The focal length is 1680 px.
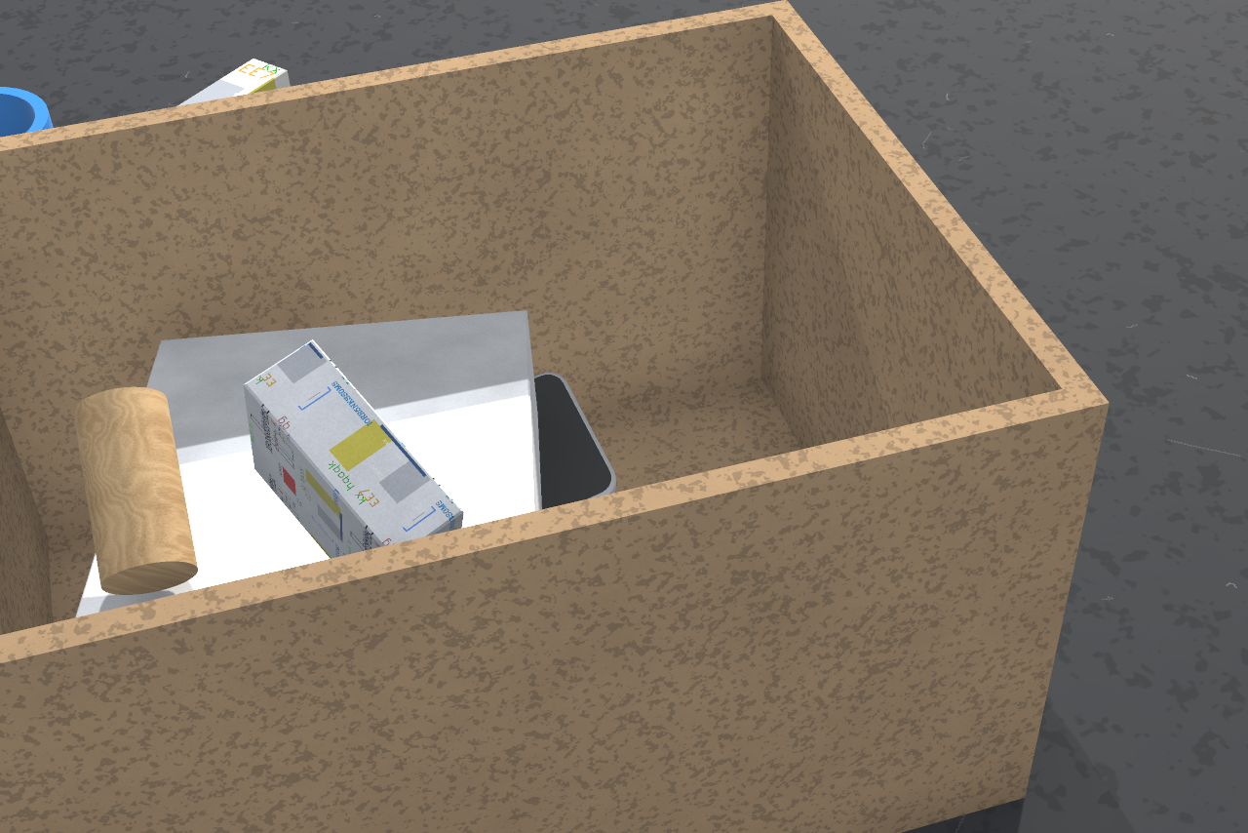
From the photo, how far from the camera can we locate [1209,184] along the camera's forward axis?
1042 mm

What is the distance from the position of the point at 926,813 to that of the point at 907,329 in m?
0.20

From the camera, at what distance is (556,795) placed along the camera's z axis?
610 mm

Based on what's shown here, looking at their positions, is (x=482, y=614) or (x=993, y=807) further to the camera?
(x=993, y=807)

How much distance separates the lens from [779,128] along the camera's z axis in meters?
0.79

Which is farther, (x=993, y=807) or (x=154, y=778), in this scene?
(x=993, y=807)

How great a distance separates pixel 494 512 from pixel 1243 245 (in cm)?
56.3

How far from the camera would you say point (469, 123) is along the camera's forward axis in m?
0.76

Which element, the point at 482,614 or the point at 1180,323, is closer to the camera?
the point at 482,614

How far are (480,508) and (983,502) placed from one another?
19.0 cm

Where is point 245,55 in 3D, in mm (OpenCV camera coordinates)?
(-270, -258, 1199)

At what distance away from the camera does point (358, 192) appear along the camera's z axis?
763 millimetres

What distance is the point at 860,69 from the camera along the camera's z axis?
1.16 meters

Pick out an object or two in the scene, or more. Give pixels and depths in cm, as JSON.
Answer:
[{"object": "cylinder", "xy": [134, 491], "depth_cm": 59.0}]

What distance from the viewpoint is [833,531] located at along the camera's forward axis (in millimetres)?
562

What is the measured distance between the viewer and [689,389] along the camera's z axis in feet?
2.96

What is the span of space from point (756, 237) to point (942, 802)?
301mm

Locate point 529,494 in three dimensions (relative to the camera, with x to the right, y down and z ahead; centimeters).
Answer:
(-3.6, 3.0, 64.8)
